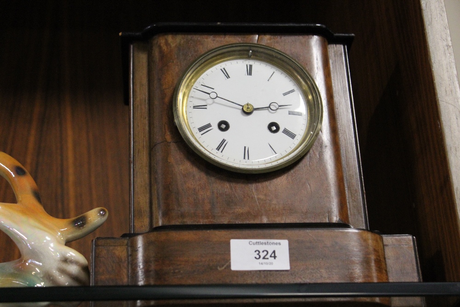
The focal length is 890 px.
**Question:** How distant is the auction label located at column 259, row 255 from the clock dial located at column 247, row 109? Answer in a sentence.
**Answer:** The Euclidean distance from the clock dial located at column 247, row 109 to the auction label located at column 259, row 255 measures 13 cm.

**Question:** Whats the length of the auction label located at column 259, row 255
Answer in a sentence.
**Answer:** The real-world length of the auction label located at column 259, row 255 comes to approximately 5 cm.

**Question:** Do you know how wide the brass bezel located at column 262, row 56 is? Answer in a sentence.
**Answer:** The width across the brass bezel located at column 262, row 56 works out to 13 cm.

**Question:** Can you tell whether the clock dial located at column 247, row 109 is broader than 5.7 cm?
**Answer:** yes

